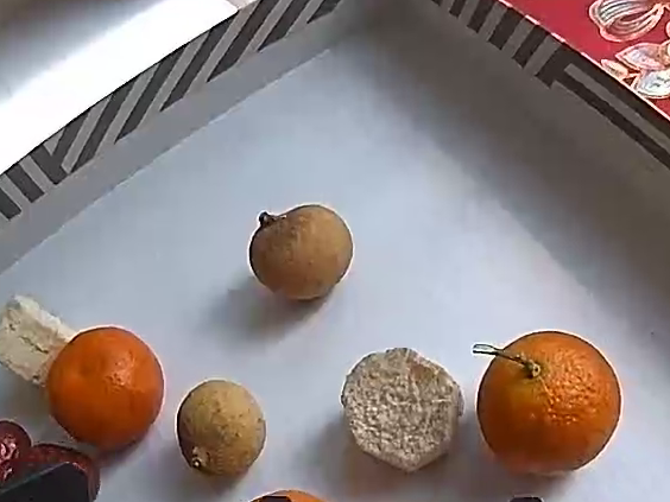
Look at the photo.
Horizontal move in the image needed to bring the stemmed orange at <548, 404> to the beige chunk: left.
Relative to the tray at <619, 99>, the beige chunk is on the left in the image.
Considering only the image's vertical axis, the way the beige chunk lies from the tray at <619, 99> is down.
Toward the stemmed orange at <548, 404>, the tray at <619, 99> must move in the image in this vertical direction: down.
